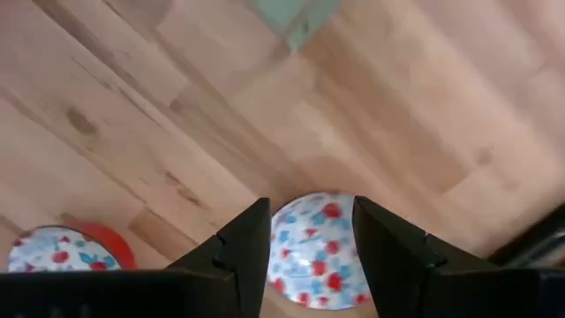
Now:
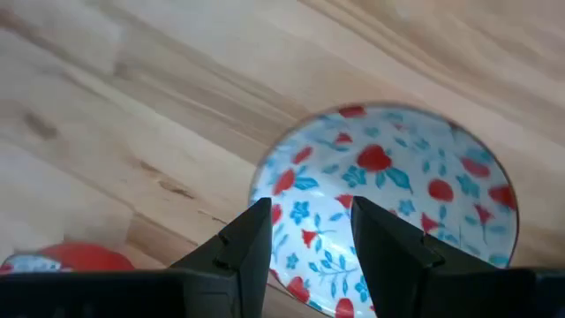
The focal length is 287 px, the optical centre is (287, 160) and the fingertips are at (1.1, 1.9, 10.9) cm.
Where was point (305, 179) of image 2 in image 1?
[290, 217]
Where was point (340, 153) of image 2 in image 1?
[314, 205]
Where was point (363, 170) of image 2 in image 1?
[324, 215]
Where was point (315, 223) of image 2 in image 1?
[290, 245]
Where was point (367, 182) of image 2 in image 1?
[325, 223]
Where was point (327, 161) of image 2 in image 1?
[306, 208]
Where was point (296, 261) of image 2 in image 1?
[277, 268]
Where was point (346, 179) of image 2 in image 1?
[313, 220]
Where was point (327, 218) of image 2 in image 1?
[298, 242]
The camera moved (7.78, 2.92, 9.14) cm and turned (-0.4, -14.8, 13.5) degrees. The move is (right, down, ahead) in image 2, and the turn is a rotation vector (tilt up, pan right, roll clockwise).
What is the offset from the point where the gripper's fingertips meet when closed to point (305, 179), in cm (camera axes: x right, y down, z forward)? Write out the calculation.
Match in image 1: (290, 217)
Lens distortion: small
With the camera's turn undone = (290, 217) rotated by (0.4, 14.8, -13.5) degrees = (379, 206)
Parallax in x = 379 - 305 = 74 px
Pixels from centre = 379 - 287 = 92 px
Depth = (focal length * move right - pixels from centre * move ahead) / parallax = (287 * 7.78 - 92 * 9.14) / 74 = (2232.86 - 840.88) / 74 = 1391.98 / 74 = 18.8 cm
Right of the camera = (x - centre x) * depth / focal length = (305 - 287) * 18.8 / 287 = 1.2 cm
Down from the camera = (y - centre y) * depth / focal length = (179 - 160) * 18.8 / 287 = 1.2 cm
From the fingertips = (right, down, depth) - fingertips = (1.2, 1.2, 18.8) - (1.1, 1.9, 10.9) = (0.1, -0.7, 7.9) cm
Would closing now pinch that exact spot? no
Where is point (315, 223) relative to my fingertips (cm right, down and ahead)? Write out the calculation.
Match in image 1: (290, 245)
Lens distortion: small
With the camera's turn undone = (290, 245) rotated by (0.4, 14.8, -13.5) degrees = (386, 235)
Parallax in x = 386 - 315 = 71 px
Pixels from centre = 386 - 287 = 99 px
Depth = (focal length * move right - pixels from centre * move ahead) / parallax = (287 * 7.78 - 99 * 9.14) / 71 = (2232.86 - 904.86) / 71 = 1328 / 71 = 18.7 cm
Right of the camera = (x - centre x) * depth / focal length = (315 - 287) * 18.7 / 287 = 1.8 cm
Down from the camera = (y - centre y) * depth / focal length = (223 - 160) * 18.7 / 287 = 4.1 cm
From the fingertips = (right, down, depth) - fingertips = (1.8, 4.1, 18.7) - (1.1, 1.9, 10.9) = (0.7, 2.2, 7.8) cm
Would closing now pinch that exact spot? no
